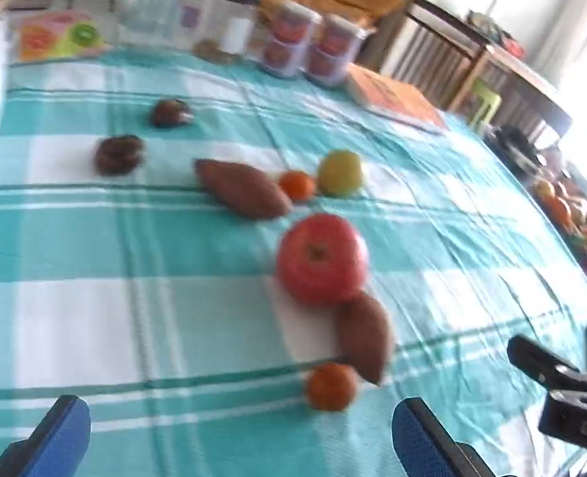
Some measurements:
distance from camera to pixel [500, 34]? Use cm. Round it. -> 214 centimetres.
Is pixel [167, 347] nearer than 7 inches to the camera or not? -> No.
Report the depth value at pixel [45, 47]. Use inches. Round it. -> 16 inches.
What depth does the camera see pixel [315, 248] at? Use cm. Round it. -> 28 centimetres.
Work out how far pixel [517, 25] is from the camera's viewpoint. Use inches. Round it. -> 102 inches.
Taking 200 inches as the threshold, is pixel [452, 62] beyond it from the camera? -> No.
